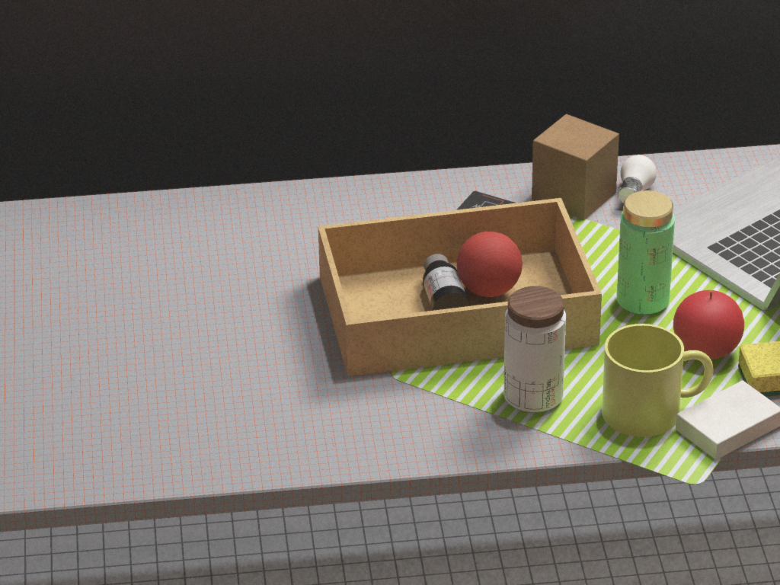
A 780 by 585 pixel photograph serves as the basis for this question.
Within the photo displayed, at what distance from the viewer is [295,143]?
354.0 cm

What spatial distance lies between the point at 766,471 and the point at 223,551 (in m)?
0.825

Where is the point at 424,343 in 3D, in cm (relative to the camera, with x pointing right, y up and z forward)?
(4.0, -5.9, 301.4)

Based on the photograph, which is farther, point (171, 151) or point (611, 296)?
point (171, 151)

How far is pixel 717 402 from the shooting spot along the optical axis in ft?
9.638

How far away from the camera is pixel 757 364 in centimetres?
297.9

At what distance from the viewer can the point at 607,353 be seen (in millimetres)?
2899

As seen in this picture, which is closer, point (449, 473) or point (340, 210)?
point (449, 473)

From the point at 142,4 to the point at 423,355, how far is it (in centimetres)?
67.8

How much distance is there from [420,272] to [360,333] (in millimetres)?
216

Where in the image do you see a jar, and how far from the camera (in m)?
(534, 349), 2.902 m

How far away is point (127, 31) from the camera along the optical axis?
340.7 cm

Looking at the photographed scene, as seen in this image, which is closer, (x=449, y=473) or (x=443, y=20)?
(x=449, y=473)

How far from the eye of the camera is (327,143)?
3.546m

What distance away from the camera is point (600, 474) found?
2.905m

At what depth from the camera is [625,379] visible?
2.887 metres

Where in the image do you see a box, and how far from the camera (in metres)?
(728,420), 2.912 metres

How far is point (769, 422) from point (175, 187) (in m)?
1.002

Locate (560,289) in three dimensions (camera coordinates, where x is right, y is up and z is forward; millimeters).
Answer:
(205, 3, 3147)
